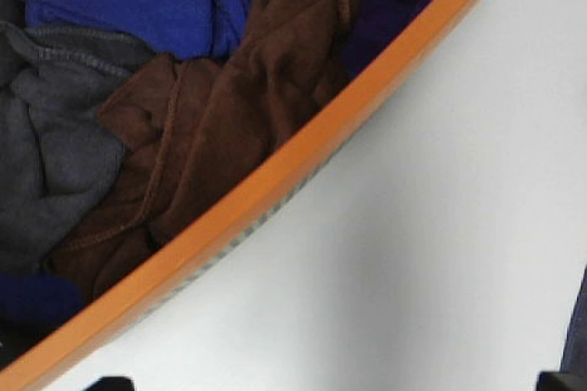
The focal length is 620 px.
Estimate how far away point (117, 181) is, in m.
0.33
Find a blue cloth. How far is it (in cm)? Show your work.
Pixel: (191, 19)
Endpoints: (27, 20), (245, 20)
Size in the image = 245 − 27 = 218 px
Actual size ≈ 11.3 cm
Depth = focal length × actual size ÷ size in the image = 620 × 11.3 ÷ 218 = 32.1 cm
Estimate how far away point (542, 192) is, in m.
0.42
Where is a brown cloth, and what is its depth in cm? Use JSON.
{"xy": [197, 122], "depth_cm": 32.5}
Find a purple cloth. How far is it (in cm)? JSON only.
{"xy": [390, 3], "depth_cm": 38.8}
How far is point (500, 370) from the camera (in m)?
0.41
